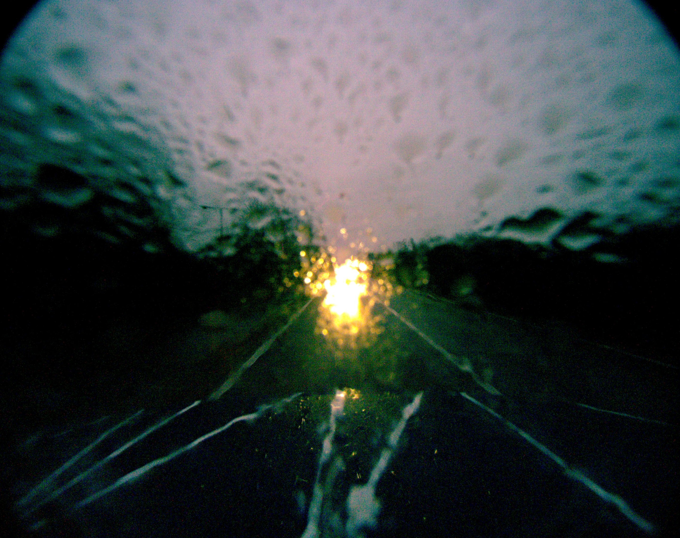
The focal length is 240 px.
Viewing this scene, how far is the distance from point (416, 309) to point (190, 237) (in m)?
15.2

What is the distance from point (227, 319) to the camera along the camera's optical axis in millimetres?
9461

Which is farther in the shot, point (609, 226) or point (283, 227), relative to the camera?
point (283, 227)

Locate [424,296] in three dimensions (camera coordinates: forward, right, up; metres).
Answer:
(15.72, 5.47, -1.64)

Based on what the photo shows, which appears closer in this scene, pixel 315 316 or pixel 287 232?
pixel 315 316

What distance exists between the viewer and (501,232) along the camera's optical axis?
106 ft

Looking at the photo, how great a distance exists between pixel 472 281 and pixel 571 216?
12.1 metres

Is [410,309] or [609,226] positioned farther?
[609,226]

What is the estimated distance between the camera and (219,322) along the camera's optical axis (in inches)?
357

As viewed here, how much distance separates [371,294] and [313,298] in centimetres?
374

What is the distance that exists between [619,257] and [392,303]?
621 inches

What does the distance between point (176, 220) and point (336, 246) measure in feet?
57.8

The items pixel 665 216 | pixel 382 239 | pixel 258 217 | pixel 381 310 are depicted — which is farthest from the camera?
pixel 258 217

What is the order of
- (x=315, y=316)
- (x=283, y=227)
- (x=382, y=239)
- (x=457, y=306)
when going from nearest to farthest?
(x=382, y=239), (x=315, y=316), (x=457, y=306), (x=283, y=227)

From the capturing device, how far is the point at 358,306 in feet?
34.7

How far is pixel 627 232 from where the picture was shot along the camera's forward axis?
18009 mm

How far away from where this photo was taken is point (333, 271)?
214ft

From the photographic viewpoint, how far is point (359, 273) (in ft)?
157

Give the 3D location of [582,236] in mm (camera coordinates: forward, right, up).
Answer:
(19346, 19554, 2885)

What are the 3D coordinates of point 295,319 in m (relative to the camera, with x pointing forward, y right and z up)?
(8.26, -1.58, -1.66)

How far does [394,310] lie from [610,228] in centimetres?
2336

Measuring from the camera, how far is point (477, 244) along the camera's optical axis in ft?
116

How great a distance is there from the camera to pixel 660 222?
16.1 metres
